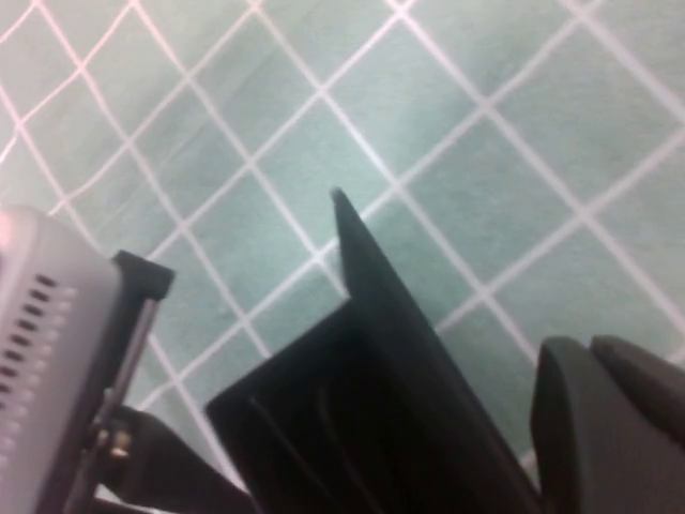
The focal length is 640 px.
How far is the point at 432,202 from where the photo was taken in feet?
0.725

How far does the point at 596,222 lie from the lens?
0.199m

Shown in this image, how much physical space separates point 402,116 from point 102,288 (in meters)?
0.133

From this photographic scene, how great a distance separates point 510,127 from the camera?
0.213 meters

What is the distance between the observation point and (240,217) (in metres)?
0.252

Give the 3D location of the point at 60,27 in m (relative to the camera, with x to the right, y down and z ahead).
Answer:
(-0.126, -0.110, 0.301)

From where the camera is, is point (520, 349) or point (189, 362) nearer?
point (520, 349)

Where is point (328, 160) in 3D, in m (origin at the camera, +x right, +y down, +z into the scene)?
(-0.002, -0.039, 0.239)

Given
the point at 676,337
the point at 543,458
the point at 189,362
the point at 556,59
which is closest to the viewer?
the point at 543,458

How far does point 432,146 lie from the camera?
223 millimetres

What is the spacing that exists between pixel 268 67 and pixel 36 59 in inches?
4.98

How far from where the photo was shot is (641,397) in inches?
3.72

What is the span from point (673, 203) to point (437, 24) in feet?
0.323

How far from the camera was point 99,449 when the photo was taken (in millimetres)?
175

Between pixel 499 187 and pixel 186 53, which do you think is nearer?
pixel 499 187

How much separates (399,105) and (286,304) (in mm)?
83

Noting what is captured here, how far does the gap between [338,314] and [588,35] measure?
0.118m

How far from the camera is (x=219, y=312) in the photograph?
0.826ft

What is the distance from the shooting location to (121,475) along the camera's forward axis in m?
0.178

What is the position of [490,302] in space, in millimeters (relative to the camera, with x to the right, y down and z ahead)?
(51, 12, 210)

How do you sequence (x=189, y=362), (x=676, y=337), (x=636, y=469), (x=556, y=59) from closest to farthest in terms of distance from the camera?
(x=636, y=469)
(x=676, y=337)
(x=556, y=59)
(x=189, y=362)

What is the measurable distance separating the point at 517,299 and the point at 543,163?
4.4 cm

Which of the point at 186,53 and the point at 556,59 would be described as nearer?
the point at 556,59
